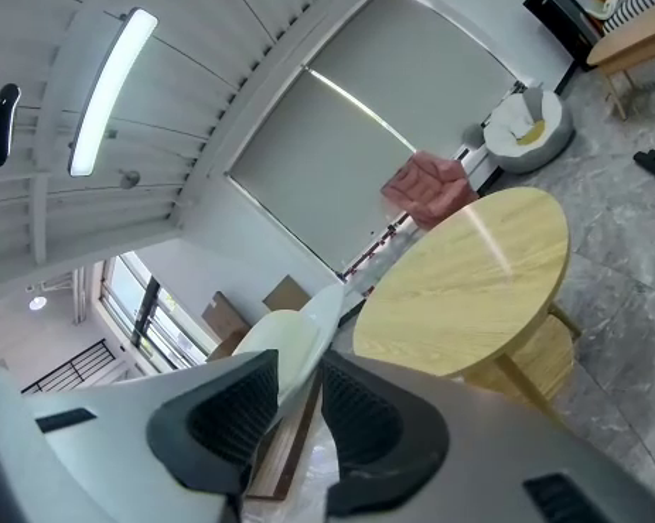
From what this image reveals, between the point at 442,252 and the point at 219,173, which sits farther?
the point at 219,173

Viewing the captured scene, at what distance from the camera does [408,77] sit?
1.829m

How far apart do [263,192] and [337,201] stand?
93.4cm

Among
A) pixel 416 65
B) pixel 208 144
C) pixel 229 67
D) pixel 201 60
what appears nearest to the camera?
pixel 201 60

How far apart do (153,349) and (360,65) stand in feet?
23.180

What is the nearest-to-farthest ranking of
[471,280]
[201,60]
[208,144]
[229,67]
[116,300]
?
[471,280], [201,60], [229,67], [208,144], [116,300]

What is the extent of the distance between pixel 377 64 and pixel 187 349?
5897 mm

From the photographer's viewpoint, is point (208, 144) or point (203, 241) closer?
point (208, 144)

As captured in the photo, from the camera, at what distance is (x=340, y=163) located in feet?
7.429

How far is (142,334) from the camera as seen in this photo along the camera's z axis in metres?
4.178

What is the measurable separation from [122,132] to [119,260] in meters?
4.094

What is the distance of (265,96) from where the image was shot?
201.2 centimetres

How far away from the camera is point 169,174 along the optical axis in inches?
79.09

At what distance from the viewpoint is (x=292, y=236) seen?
258.3 centimetres

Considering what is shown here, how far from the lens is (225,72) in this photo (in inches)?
61.02

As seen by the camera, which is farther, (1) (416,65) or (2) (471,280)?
(1) (416,65)

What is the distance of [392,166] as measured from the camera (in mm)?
2183

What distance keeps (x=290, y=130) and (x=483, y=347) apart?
2.645 meters

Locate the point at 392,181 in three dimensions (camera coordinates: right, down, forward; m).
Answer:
(0.691, -0.823, 2.130)

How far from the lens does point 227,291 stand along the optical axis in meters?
2.862

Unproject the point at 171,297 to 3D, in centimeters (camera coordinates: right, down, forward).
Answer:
(-266.8, 66.6, 312.0)

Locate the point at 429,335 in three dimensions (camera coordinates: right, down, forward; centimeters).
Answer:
(18.2, 13.2, 36.0)

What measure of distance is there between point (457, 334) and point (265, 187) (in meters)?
2.609
